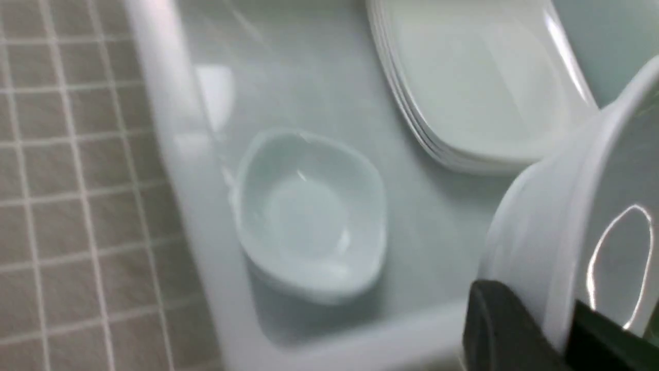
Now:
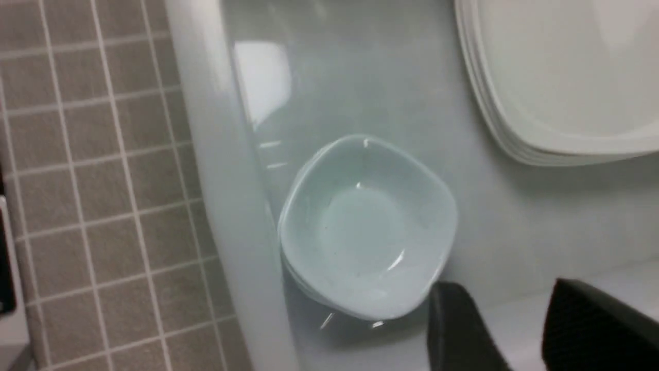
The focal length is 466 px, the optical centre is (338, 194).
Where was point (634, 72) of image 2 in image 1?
[527, 89]
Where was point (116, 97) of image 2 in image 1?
[67, 86]
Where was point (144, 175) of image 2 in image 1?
[92, 159]
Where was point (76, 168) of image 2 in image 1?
[24, 147]
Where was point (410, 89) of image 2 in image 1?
[344, 97]
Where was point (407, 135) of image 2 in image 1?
[343, 134]
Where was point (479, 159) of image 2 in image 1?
[407, 158]
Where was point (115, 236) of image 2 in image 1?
[59, 215]
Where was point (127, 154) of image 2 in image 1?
[77, 137]
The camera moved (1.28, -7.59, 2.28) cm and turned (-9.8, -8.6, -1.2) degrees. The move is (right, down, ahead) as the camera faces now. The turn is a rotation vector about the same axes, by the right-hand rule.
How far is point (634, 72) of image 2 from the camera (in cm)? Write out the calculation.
Same point in image 1: (527, 89)
Lens distortion: small
Without the rotation = (527, 89) rotated by (9.8, 8.6, 1.2) degrees = (632, -6)
Parallax in y = -6 − 72 = -78 px
Pixels from centre = -6 − 194 = -200 px
Depth = (focal length × move down − pixels from centre × move ahead) ÷ parallax = (466 × (-7.59) − (-200) × 2.28) ÷ (-78) = (-3536.94 − (-456)) ÷ (-78) = -3080.94 ÷ (-78) = 39.5 cm
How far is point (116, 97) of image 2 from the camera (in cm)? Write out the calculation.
Same point in image 1: (67, 86)
Lens distortion: small
Without the rotation = (67, 86) rotated by (9.8, 8.6, 1.2) degrees = (145, 4)
Parallax in y = 4 − 97 = -93 px
Pixels from centre = 4 − 194 = -190 px
Depth = (focal length × move down − pixels from centre × move ahead) ÷ parallax = (466 × (-7.59) − (-190) × 2.28) ÷ (-93) = (-3536.94 − (-433.2)) ÷ (-93) = -3103.74 ÷ (-93) = 33.4 cm
